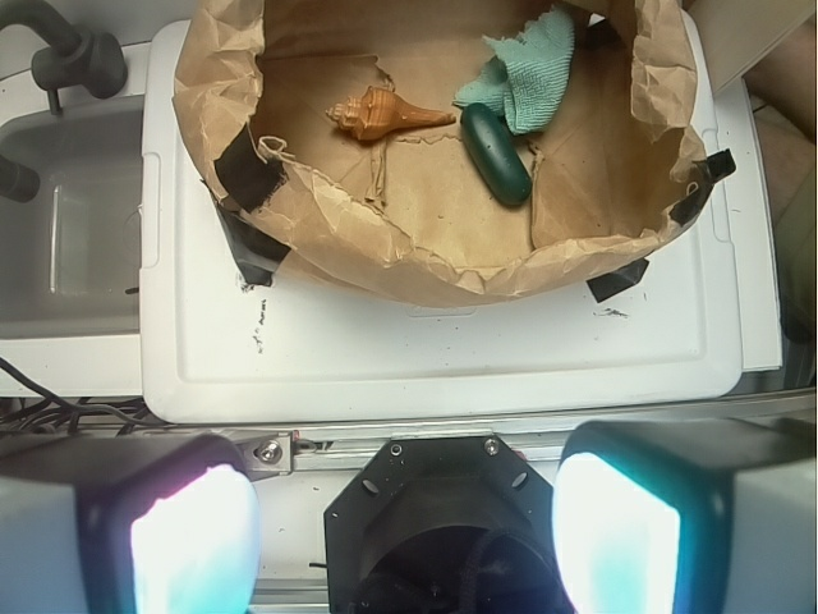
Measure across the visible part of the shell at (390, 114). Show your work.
Actual span ≈ 2.8 cm
Edge pixels: (384, 88), (395, 132)
Span in the image = √((395 - 384)² + (132 - 88)²) = 45 px
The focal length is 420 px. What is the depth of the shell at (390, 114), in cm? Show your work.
Depth = focal length · actual span / span in the image = 420 · 2.8 / 45 = 26.1 cm
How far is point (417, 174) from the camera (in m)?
0.29
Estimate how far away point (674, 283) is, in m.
0.28
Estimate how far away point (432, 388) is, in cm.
27.9
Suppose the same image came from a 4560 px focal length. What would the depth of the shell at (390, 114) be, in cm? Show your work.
Depth = focal length · actual span / span in the image = 4560 · 2.8 / 45 = 283.7 cm
